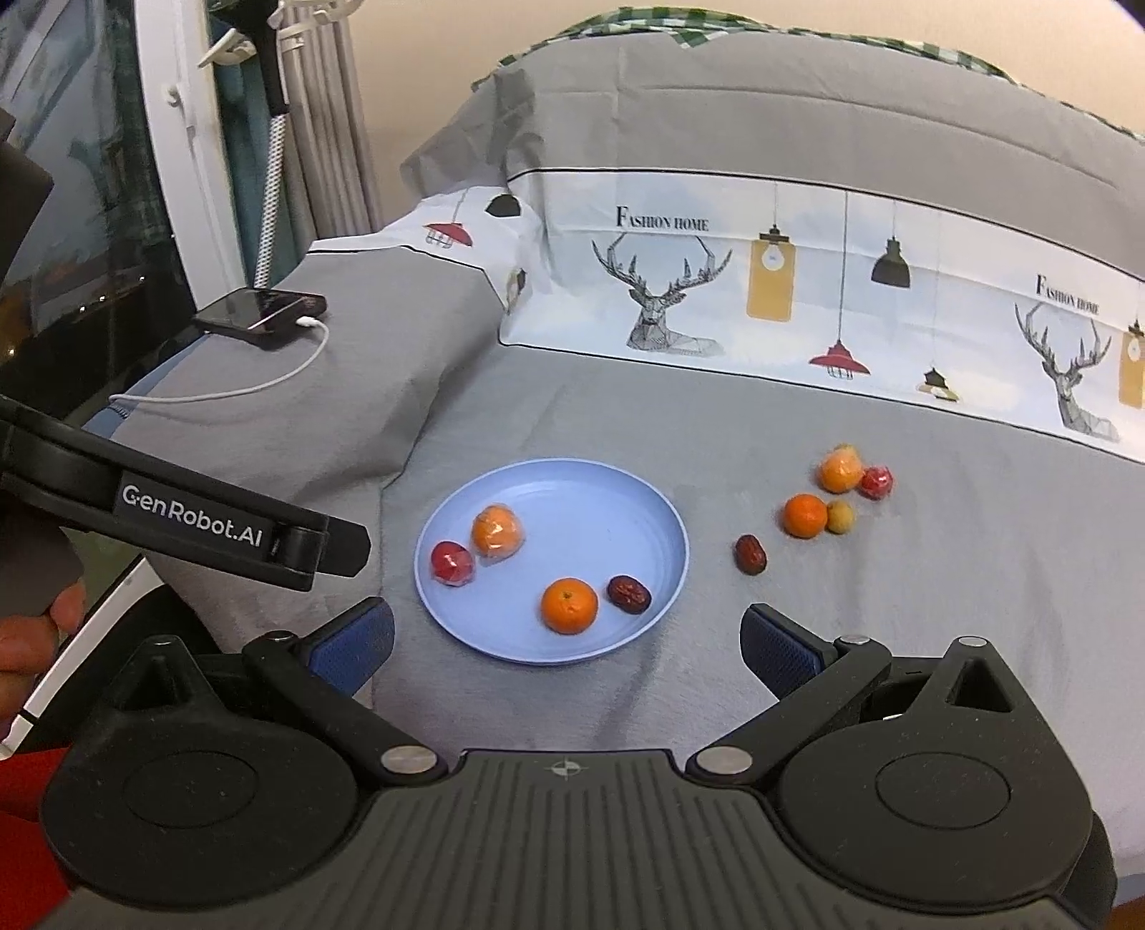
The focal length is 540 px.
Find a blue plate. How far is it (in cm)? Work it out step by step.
Pixel: (645, 501)
Endpoints: (413, 561), (688, 561)
Span in the image = 688 − 413 = 275 px
Actual span ≈ 19.9 cm
Depth = focal length × actual span ÷ span in the image = 540 × 19.9 ÷ 275 = 39.1 cm
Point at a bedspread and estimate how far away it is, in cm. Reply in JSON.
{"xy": [931, 644], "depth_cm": 30.9}
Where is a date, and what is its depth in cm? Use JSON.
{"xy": [750, 553], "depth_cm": 38.2}
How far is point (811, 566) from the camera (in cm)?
38.3
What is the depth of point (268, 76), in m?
0.569
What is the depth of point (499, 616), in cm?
36.7
